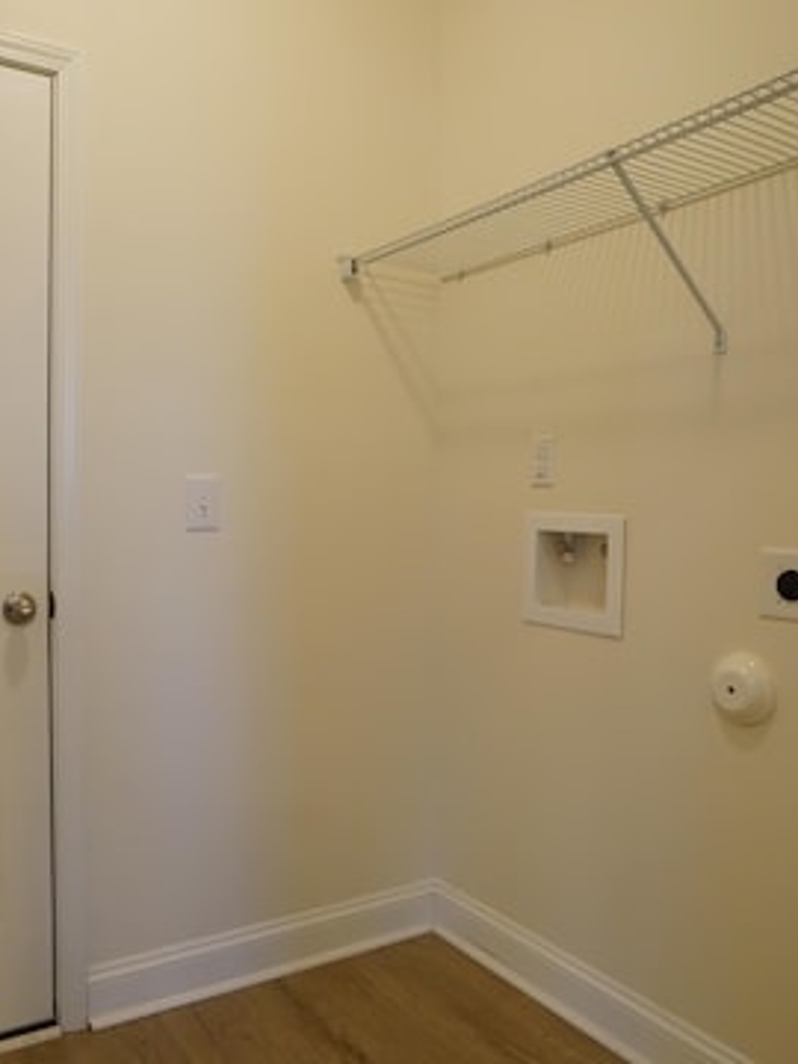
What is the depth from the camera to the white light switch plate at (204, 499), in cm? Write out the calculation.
Edges: (202, 474), (203, 532)
Actual size parallel to the image plane: about 13.6 cm
Size in the image = sqrt((203 - 202)^2 + (532 - 474)^2) = 58 px
Focal length: about 850 px
Depth = focal length * actual size / size in the image = 850 * 13.6 / 58 = 199.3 cm
